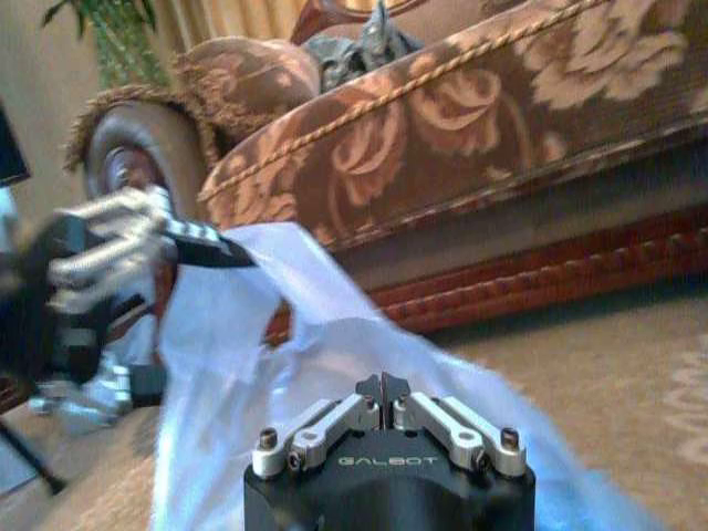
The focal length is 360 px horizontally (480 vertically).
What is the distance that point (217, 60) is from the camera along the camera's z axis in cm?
82.6

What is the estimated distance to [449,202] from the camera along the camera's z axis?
0.601 meters

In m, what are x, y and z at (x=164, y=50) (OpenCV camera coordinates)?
(-1.197, -1.031, 2.215)

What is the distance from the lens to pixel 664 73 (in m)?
0.491

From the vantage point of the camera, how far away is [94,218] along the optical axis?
0.198 m

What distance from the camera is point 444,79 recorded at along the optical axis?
579 mm

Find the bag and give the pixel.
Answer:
[266,333]

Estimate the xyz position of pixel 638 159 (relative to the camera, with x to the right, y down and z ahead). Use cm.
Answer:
(46.6, -14.0, 59.4)

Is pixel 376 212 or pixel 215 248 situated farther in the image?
pixel 376 212

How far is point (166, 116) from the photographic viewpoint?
812 mm

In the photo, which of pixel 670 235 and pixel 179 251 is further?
pixel 670 235

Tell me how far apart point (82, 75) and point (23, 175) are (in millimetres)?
676

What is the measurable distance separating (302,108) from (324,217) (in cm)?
16.8

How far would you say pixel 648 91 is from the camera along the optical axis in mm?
497

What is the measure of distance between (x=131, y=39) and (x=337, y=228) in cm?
156.8

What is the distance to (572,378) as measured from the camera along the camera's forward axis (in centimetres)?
62.6

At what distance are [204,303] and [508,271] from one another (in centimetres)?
58.1

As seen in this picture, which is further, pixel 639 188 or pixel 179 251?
pixel 639 188
